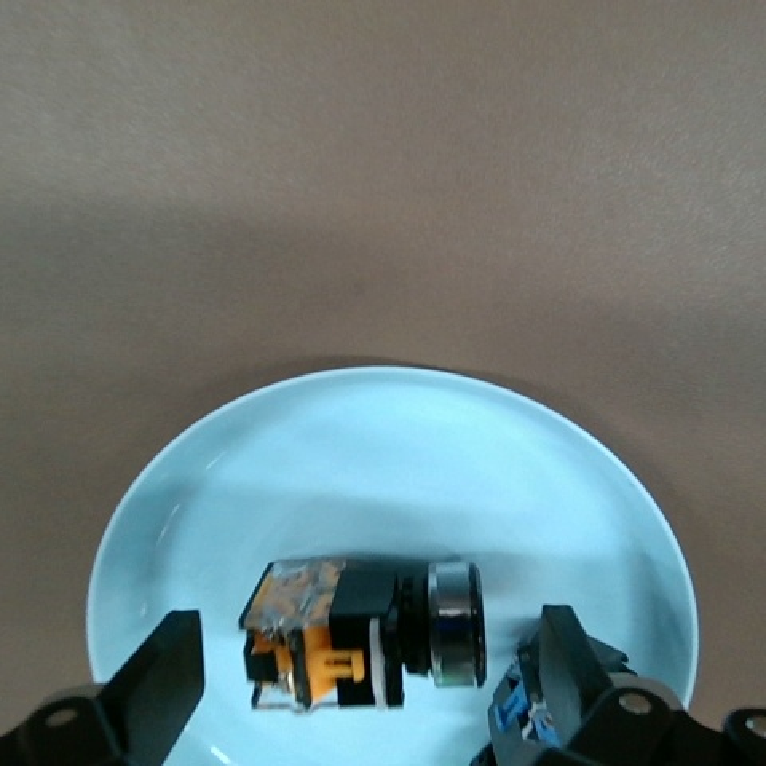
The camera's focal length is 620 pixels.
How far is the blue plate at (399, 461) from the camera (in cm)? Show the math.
Real size ≈ 17.3 cm
Opposite edges: (94, 566), (685, 566)
Size in pixels = 685 - 94 = 591 px
Depth = focal length * real size / size in pixels = 620 * 17.3 / 591 = 18.1 cm
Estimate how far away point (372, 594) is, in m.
0.174
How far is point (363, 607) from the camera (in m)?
0.168
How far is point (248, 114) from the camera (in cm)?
16.8
